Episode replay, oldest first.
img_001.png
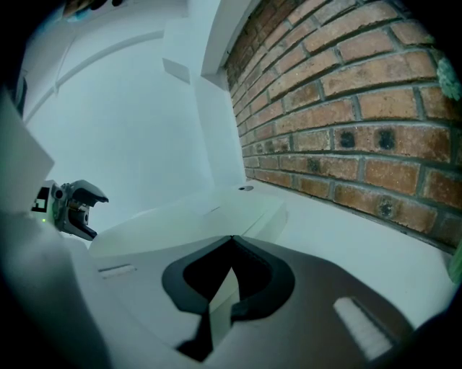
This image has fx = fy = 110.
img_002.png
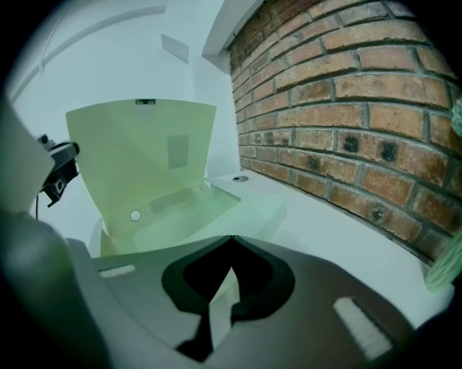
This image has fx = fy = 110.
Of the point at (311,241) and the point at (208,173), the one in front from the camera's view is the point at (311,241).
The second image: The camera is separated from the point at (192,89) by 44.7 centimeters.
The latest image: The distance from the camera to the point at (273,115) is 31.1 centimeters.
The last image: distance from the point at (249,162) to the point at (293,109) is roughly 31.4 centimeters
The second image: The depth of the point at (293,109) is 24.1 centimeters.
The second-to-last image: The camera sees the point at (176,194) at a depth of 58.8 centimeters.
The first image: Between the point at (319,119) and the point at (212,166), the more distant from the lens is the point at (212,166).
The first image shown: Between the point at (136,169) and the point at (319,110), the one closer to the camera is the point at (319,110).
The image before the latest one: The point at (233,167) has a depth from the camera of 62.5 centimeters.
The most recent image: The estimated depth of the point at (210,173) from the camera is 60.3 centimeters.
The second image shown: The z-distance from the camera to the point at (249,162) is 52.7 centimeters.
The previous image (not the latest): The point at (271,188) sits 39.2 centimeters from the camera.
